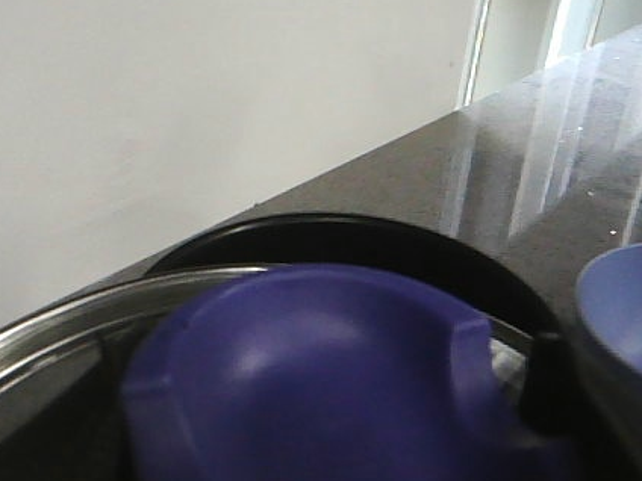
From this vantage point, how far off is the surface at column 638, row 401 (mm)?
It's about 93 millimetres away.
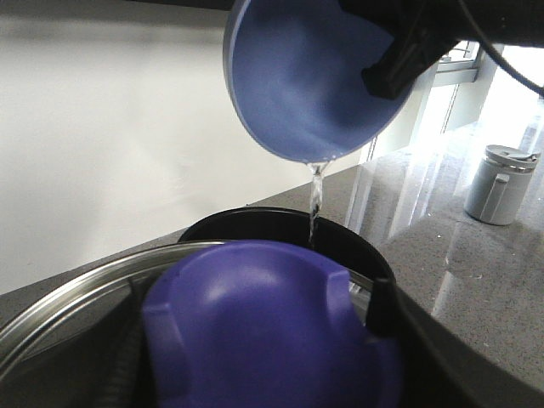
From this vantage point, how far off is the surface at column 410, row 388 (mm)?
It's about 87 millimetres away.
